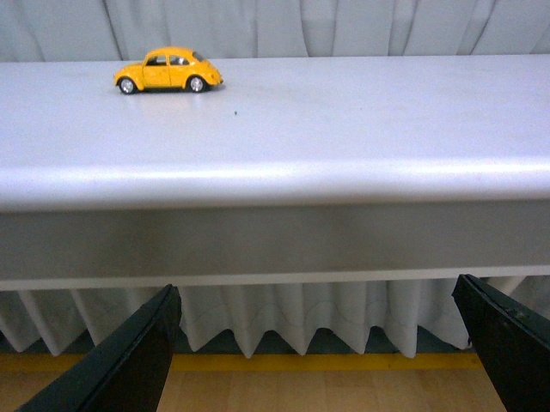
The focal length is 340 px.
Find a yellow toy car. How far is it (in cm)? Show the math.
Position in the image: (178, 68)
Opposite edges: (118, 71), (215, 68)
Size in the image = sqrt((215 - 118)^2 + (71 - 68)^2) = 97 px
Physical size: about 11.0 cm
Distance = focal length * physical size / size in the image = 340 * 11.0 / 97 = 38.6 cm
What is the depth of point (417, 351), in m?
0.913
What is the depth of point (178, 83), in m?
0.386
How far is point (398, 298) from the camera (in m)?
0.836
